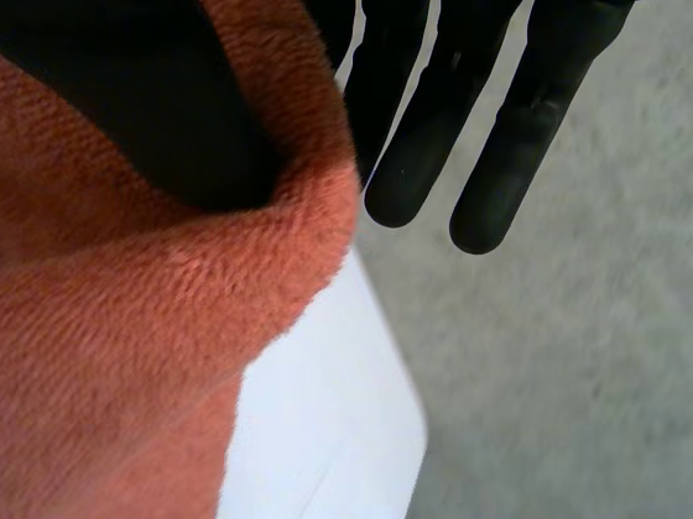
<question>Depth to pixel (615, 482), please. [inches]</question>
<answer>23.6</answer>
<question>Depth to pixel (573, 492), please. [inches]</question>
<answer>24.4</answer>
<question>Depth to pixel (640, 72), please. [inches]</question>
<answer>19.0</answer>
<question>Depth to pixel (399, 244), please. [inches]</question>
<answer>24.1</answer>
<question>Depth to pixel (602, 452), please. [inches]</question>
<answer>23.5</answer>
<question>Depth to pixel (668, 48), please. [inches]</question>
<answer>18.5</answer>
